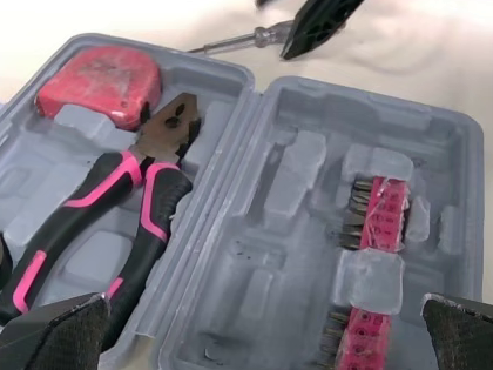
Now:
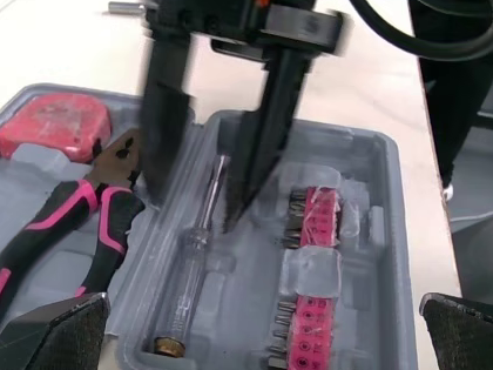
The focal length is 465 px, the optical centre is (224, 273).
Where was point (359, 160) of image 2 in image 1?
[436, 144]
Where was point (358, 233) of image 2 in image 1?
[427, 237]
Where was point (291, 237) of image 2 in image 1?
[350, 235]
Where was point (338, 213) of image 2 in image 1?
[406, 211]
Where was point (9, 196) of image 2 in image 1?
[50, 164]
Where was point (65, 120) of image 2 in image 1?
[112, 79]
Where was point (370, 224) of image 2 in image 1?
[441, 228]
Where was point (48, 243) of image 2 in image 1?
[87, 222]
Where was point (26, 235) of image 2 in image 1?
[64, 213]
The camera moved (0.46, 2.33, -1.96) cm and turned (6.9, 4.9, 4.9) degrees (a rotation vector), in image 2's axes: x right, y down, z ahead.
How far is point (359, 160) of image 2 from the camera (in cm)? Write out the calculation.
In image 1: (436, 144)
Lens distortion: small
Without the rotation = (436, 144) rotated by (-6.9, -4.9, -4.9) degrees = (376, 191)
Shift in y = 191 − 160 = 31 px
Pixels from centre = 191 − 273 = -82 px
Depth = (focal length × move down − pixels from centre × move ahead) ÷ shift = (465 × 2.33 − (-82) × (-1.96)) ÷ 31 = (1083.45 − 160.72) ÷ 31 = 922.73 ÷ 31 = 29.8 cm
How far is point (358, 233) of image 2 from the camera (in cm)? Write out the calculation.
In image 1: (427, 237)
Lens distortion: small
Without the rotation = (427, 237) rotated by (-6.9, -4.9, -4.9) degrees = (379, 278)
Shift in y = 278 − 233 = 45 px
Pixels from centre = 278 − 273 = 5 px
Depth = (focal length × move down − pixels from centre × move ahead) ÷ shift = (465 × 2.33 − 5 × (-1.96)) ÷ 45 = (1083.45 − (-9.8)) ÷ 45 = 1093.25 ÷ 45 = 24.3 cm
